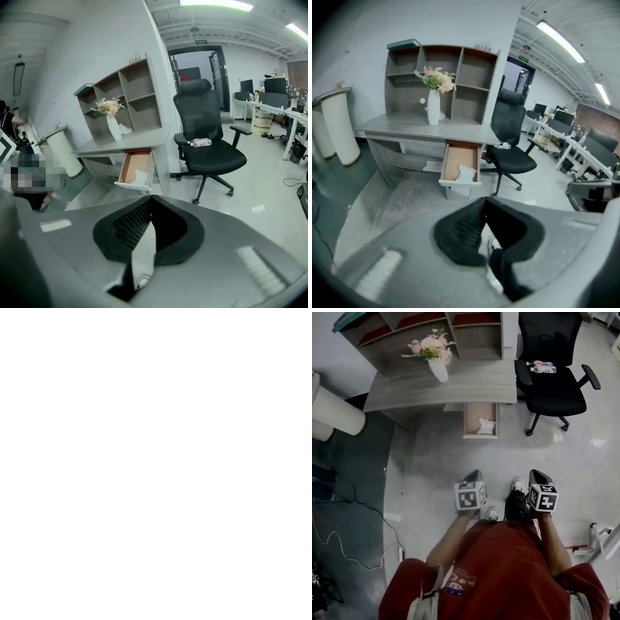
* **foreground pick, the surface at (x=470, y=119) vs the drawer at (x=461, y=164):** the drawer at (x=461, y=164)
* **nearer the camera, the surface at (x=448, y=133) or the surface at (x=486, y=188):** the surface at (x=448, y=133)
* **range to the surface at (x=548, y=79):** 190 cm
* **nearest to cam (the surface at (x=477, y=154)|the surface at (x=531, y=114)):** the surface at (x=477, y=154)
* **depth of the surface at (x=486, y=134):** 55 cm
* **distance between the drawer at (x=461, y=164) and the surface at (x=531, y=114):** 320 cm
